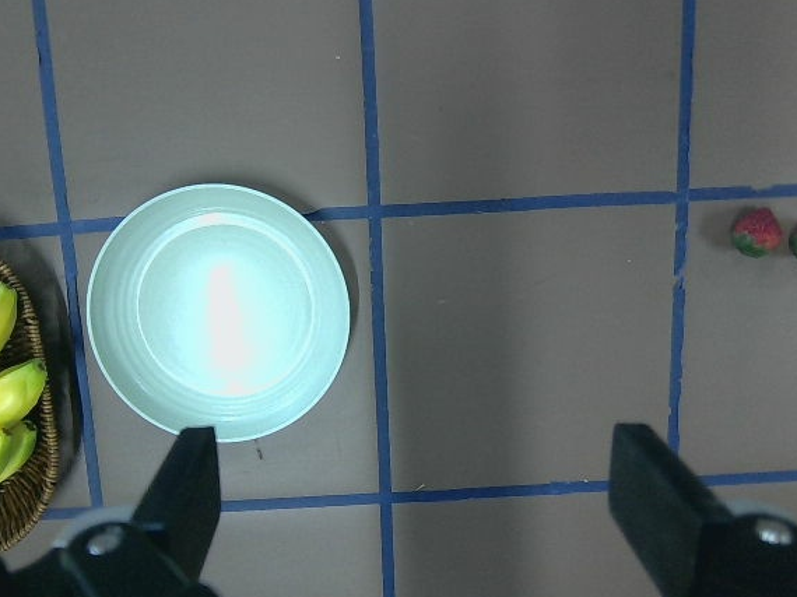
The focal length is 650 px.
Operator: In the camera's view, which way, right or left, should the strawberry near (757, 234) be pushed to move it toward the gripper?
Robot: Left.
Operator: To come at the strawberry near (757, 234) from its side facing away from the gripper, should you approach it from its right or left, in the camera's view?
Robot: Right.
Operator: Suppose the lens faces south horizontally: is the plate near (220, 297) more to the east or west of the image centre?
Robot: East.
